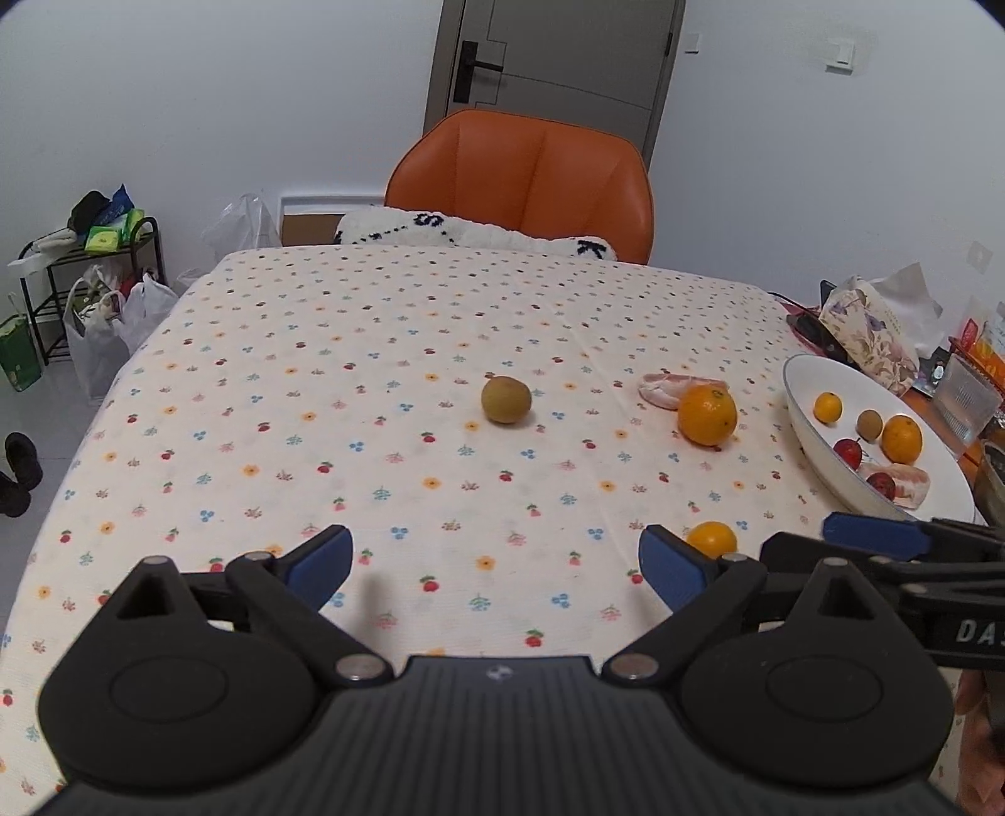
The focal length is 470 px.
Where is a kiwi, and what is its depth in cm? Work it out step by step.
Position in the image: (504, 395)
Edges: (481, 400), (531, 400)
Apparent size = 531 - 481 = 50 px
Physical size ≈ 2.7 cm
Depth = focal length × physical size / apparent size = 470 × 2.7 / 50 = 25.4 cm
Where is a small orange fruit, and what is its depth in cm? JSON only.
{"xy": [713, 539], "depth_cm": 19.1}
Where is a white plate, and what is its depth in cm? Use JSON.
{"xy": [808, 375], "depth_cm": 32.9}
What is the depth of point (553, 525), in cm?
21.0
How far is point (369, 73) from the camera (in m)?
1.21
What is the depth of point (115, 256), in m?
1.15
